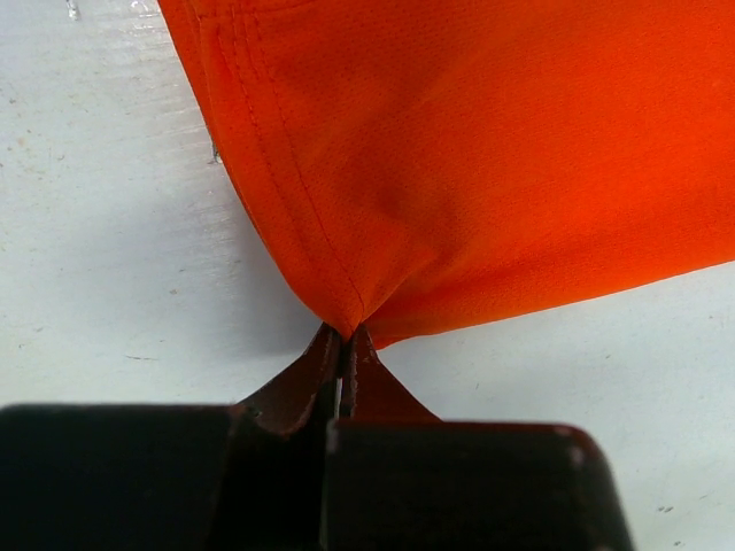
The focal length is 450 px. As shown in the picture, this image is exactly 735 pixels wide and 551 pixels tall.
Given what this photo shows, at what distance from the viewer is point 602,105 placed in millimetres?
128

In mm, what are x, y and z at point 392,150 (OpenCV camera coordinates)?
(7, -36, 127)

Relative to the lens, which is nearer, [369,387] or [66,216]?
[369,387]

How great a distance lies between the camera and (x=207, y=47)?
10.7 cm

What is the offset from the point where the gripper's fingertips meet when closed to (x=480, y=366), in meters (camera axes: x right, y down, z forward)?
(0.050, 0.016, 0.022)

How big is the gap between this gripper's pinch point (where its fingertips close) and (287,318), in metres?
0.020

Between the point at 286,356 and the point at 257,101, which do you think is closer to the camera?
the point at 257,101

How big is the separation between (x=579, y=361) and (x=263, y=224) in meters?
0.132

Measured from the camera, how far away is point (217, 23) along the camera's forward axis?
0.105 m

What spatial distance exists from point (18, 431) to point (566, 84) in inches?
5.45

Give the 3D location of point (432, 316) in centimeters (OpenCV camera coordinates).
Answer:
(2.3, 1.3, 15.5)

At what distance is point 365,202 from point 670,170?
99 mm

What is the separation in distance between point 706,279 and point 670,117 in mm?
69

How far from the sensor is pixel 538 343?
0.169 m

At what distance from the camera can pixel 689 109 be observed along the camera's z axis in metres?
0.132

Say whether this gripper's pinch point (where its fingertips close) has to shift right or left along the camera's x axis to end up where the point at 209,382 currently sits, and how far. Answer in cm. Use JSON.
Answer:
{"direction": "left", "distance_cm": 4.9}

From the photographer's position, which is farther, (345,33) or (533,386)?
(533,386)

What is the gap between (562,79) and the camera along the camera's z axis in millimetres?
123

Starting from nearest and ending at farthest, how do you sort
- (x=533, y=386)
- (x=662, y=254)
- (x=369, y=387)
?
(x=369, y=387)
(x=662, y=254)
(x=533, y=386)

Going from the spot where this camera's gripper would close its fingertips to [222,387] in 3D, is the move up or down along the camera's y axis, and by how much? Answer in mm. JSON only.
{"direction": "down", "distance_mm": 21}

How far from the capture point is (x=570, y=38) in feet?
0.384

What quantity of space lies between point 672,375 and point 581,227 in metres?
0.092

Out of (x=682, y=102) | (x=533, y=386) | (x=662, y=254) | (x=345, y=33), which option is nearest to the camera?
(x=345, y=33)

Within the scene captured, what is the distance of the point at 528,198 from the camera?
13.9cm

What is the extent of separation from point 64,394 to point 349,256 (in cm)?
10.8

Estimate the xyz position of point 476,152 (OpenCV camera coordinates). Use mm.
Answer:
(32, -37, 130)

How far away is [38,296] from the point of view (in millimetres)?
133
